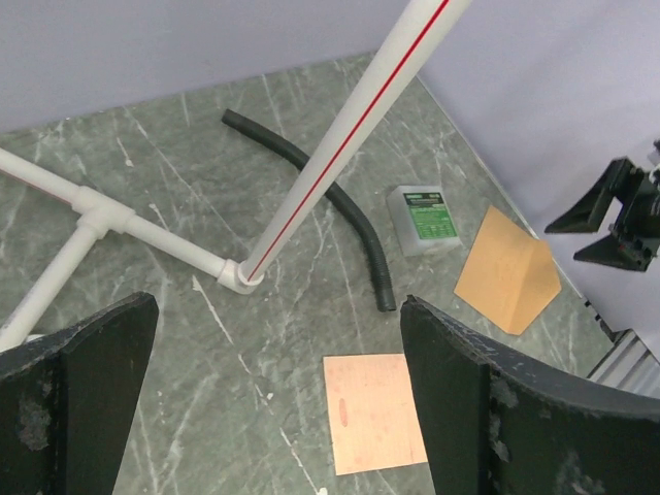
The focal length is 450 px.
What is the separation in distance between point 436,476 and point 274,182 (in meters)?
0.586

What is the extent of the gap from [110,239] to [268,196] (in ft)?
0.744

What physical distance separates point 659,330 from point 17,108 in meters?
1.060

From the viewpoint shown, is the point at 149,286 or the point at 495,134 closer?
the point at 149,286

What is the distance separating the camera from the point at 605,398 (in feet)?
0.233

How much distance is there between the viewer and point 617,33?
699mm

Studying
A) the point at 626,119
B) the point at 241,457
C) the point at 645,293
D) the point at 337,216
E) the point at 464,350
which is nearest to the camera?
the point at 464,350

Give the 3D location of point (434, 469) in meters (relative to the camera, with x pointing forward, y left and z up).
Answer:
(0.117, -0.027, -0.058)

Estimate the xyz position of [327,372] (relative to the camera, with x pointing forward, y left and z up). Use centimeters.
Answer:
(57.5, 0.4, -16.2)

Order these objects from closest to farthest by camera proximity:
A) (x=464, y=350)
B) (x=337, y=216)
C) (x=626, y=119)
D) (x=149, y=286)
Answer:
(x=464, y=350) → (x=149, y=286) → (x=337, y=216) → (x=626, y=119)

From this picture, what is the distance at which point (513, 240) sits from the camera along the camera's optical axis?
83.0 centimetres

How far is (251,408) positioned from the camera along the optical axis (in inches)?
20.36

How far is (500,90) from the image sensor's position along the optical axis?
0.864m

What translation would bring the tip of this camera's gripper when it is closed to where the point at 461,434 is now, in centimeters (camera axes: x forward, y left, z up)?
(-5.1, -4.6, -2.2)

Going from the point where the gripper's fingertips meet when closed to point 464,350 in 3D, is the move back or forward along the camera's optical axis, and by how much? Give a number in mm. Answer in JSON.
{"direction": "back", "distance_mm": 51}

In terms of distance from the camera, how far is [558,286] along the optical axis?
0.828 meters

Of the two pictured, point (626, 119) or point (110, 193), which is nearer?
point (110, 193)

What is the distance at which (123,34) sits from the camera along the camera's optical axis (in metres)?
0.520

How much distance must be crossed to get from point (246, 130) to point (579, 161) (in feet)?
1.892

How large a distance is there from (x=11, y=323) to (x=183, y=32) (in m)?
0.412

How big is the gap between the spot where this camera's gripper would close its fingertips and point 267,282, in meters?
0.451

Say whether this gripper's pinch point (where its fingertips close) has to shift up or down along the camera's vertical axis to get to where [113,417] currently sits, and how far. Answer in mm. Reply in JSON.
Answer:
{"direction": "down", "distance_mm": 26}

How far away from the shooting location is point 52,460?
0.083 m

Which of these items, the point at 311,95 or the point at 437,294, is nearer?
the point at 437,294

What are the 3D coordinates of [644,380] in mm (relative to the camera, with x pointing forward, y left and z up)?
(814, -546, -232)

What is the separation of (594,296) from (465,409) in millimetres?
921

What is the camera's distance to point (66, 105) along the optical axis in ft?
1.822
